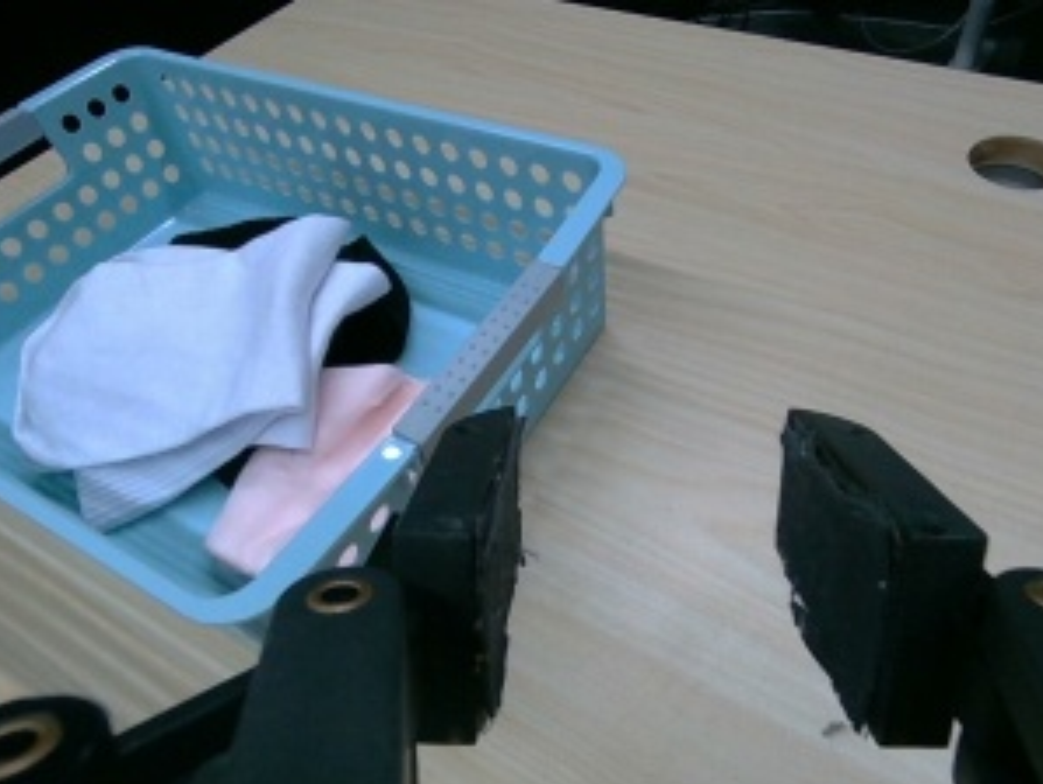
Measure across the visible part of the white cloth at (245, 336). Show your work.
Physical span ≈ 16.2 cm
Endpoints: (14, 433), (386, 278)
Span in the image = √((386 - 14)² + (433 - 278)²) = 403 px
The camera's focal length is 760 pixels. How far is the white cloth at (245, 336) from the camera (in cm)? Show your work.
Depth = focal length · physical span / span in the image = 760 · 16.2 / 403 = 30.6 cm
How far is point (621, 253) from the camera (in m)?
0.376
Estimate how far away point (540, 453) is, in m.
0.304
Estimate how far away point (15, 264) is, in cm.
36.6
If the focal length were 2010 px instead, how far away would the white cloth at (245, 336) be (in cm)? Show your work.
Depth = focal length · physical span / span in the image = 2010 · 16.2 / 403 = 80.8 cm
